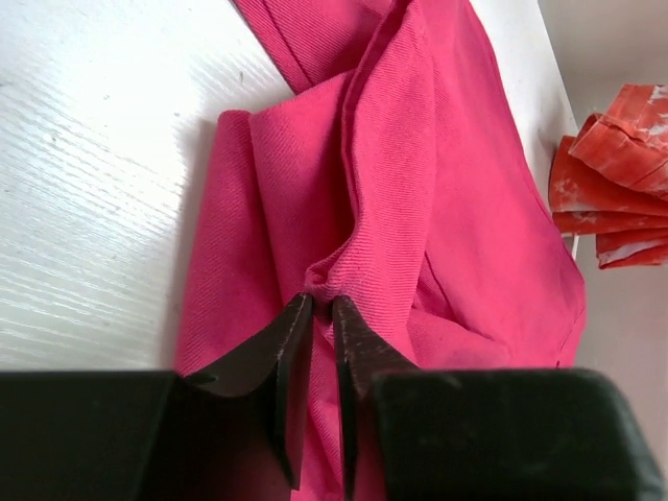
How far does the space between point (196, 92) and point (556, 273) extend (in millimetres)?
534

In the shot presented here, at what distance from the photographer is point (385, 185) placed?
0.186m

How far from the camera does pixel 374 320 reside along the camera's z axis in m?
0.161

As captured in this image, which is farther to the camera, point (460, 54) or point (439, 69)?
point (460, 54)

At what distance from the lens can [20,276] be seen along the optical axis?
0.125m

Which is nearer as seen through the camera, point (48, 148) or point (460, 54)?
point (48, 148)

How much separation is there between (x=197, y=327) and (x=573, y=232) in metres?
0.595

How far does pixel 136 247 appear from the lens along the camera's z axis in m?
0.152

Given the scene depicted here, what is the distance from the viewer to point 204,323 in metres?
0.163

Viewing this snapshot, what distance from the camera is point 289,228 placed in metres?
0.169

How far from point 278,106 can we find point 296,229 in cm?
4.9

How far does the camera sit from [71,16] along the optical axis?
134 mm

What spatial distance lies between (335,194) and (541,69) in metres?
0.534

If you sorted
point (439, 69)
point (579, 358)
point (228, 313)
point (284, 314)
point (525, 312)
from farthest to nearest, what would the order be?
point (579, 358) > point (525, 312) > point (439, 69) > point (228, 313) > point (284, 314)

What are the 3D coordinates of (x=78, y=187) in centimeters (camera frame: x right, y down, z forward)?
(-8.7, -2.3, 13.6)

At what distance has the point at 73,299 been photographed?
13.6 centimetres

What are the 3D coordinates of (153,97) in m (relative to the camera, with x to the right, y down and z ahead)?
(-0.070, -0.061, 0.156)
